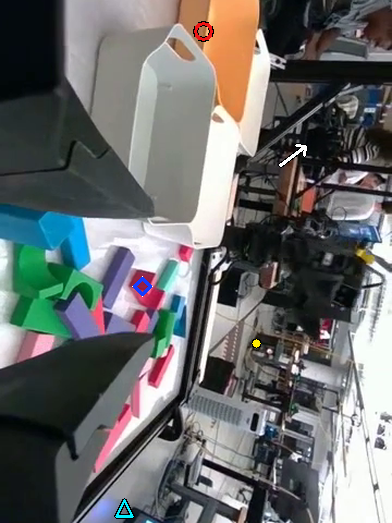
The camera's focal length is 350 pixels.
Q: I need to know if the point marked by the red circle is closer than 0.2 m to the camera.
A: Nope.
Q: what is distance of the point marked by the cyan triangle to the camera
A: 2.98 m.
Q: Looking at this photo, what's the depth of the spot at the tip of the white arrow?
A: 2.53 m.
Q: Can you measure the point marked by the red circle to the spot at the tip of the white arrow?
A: 2.30 m.
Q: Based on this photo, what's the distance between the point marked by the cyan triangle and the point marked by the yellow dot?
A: 2.16 m.
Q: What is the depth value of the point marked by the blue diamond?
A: 0.50 m.
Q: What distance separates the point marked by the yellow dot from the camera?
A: 4.40 m.
